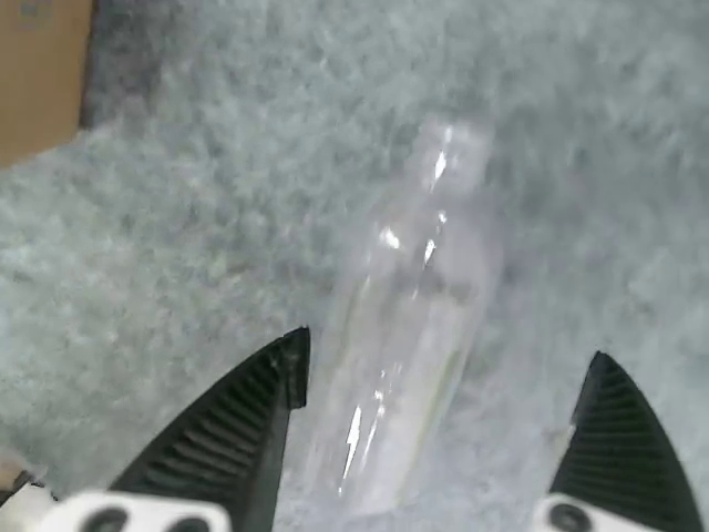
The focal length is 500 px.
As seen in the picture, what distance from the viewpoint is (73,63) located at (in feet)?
0.429

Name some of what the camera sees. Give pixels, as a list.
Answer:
- clear bottle (410, 334)

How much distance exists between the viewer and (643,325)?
0.164m

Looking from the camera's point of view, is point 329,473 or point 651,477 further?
point 329,473

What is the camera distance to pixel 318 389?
18.4 cm

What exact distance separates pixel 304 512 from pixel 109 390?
9.6 cm

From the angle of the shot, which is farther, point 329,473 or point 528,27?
point 329,473

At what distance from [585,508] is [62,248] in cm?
16.5

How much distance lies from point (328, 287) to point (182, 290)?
5.0cm

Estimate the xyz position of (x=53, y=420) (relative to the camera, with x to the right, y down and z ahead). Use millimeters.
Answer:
(-123, 61, 199)

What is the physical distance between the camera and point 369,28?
13.1 cm

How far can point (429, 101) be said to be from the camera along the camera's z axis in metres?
0.137

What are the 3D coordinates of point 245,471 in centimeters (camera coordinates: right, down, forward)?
(-2.1, 3.6, 8.8)

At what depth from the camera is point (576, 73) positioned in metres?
0.132

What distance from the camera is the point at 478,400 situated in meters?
0.182

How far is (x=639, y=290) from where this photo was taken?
159mm

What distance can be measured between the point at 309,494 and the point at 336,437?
37mm
